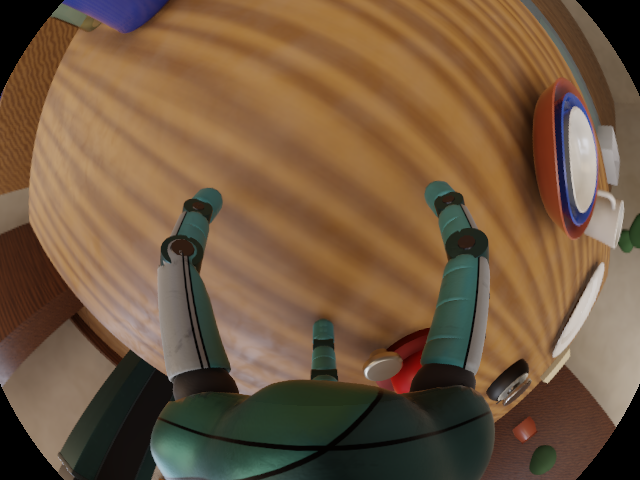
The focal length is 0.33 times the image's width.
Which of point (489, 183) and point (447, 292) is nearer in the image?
point (447, 292)

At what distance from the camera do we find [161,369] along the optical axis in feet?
0.720

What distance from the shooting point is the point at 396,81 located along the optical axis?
12.6cm

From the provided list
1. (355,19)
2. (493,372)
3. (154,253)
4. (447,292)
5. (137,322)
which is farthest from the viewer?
(493,372)

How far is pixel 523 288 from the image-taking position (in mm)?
194

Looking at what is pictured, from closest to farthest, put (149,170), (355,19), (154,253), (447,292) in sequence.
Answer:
(447,292)
(355,19)
(149,170)
(154,253)

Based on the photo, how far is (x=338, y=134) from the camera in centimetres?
14.0

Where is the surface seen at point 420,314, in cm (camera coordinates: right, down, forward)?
(10.3, 7.6, 19.1)

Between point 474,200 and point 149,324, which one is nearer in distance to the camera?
point 474,200

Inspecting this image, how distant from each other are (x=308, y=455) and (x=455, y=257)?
7.5cm

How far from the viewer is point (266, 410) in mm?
23

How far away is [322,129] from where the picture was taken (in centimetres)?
13.9

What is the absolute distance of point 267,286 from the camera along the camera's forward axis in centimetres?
17.5

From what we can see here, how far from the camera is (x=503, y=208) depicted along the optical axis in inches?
6.27

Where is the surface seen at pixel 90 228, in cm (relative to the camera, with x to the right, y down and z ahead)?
(-28.6, -1.4, 15.0)

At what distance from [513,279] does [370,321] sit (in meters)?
0.201

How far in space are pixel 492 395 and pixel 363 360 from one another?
389mm

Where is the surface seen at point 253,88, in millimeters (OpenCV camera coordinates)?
(-50, -115, 126)

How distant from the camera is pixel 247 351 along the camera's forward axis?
20.0 centimetres

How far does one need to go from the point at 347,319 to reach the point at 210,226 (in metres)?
0.147

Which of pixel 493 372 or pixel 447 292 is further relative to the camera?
pixel 493 372

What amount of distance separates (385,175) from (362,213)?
0.034 metres

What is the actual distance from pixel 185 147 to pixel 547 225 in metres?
0.425
